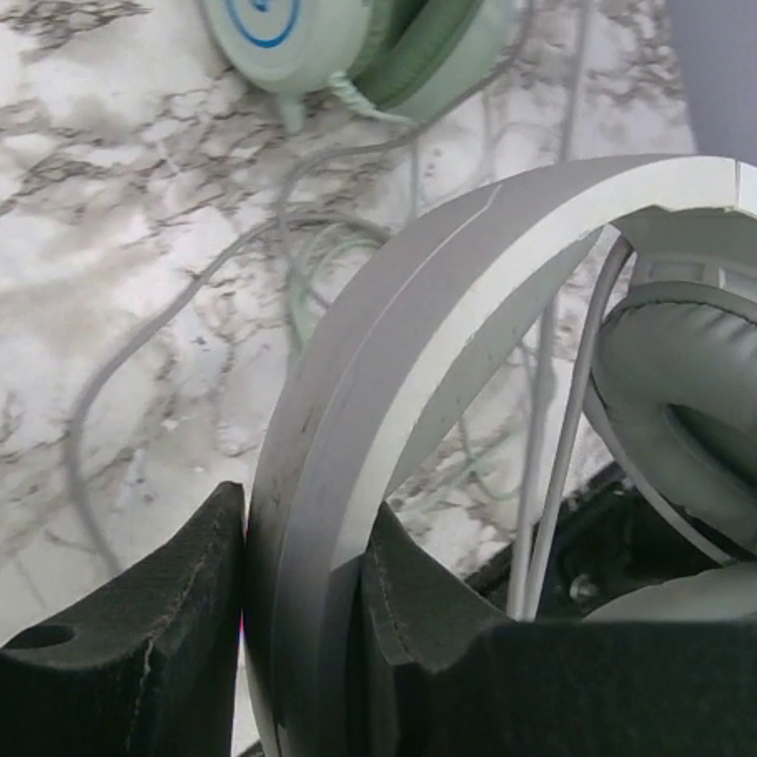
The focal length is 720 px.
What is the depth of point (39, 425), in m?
0.325
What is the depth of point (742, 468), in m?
0.176
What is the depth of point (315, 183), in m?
0.424
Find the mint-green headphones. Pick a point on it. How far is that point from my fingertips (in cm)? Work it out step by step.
Where the fingertips would meet: pixel (300, 499), depth ≈ 14.9 cm
Mint-green headphones: pixel (395, 54), depth ≈ 38.9 cm
Ahead = object depth − fingertip depth = 38.9 − 14.9 = 24.0 cm
Right of the fingertips ≈ 3.9 cm
Down from the fingertips ≈ -21.1 cm
Distance = √(ahead² + right² + down²) = √(24.0² + 3.9² + (-21.1)²) = 32.2 cm
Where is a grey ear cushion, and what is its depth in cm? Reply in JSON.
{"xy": [709, 366], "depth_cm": 15.7}
